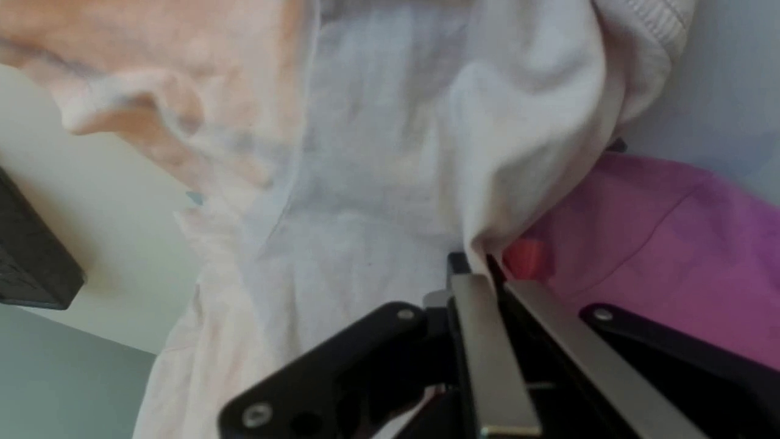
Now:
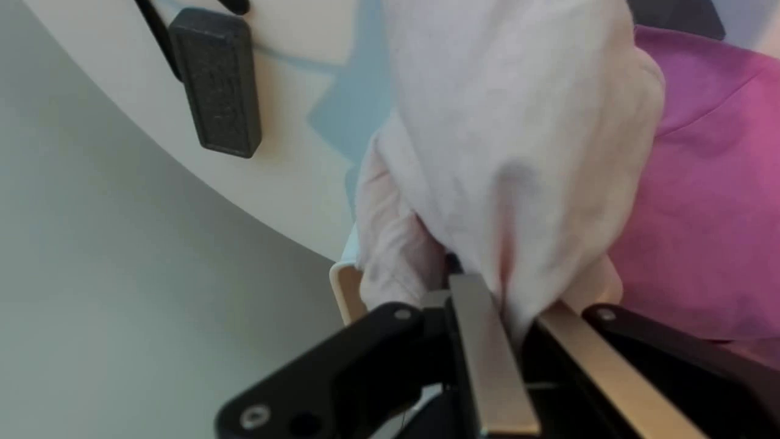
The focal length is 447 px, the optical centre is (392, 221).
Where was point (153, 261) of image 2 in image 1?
[22, 396]
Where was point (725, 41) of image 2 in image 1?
[638, 155]
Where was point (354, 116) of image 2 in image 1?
[188, 250]
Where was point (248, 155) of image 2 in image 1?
[64, 305]
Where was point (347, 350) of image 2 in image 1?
on the gripper
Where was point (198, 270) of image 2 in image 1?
[85, 393]
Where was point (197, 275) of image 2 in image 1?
[84, 399]
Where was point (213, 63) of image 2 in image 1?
out of view
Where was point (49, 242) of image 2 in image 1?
out of view
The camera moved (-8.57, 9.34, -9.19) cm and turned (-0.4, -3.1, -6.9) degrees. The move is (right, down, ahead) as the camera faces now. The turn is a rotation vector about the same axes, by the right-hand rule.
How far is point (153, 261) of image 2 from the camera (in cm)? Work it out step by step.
Match in image 1: (22, 396)
Lens distortion: small
With the camera's turn undone = (22, 396) rotated by (0.4, 3.1, 6.9) degrees = (45, 343)
Parallax in x = 45 - 153 = -108 px
Pixels from centre = 45 - 392 = -347 px
Depth = (focal length * move right - pixels from centre * move ahead) / parallax = (447 * (-8.57) - (-347) * (-9.19)) / (-108) = (-3830.79 - 3188.93) / (-108) = -7019.72 / (-108) = 65.0 cm
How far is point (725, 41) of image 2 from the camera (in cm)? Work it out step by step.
Match in image 1: (638, 155)
Lens distortion: small
With the camera's turn undone = (638, 155) rotated by (0.4, 3.1, 6.9) degrees = (677, 182)
Parallax in y = 182 - 41 = 141 px
Pixels from centre = 182 - 221 = -39 px
Depth = (focal length * move down - pixels from centre * move ahead) / parallax = (447 * 9.34 - (-39) * (-9.19)) / 141 = (4174.98 - 358.41) / 141 = 3816.57 / 141 = 27.1 cm
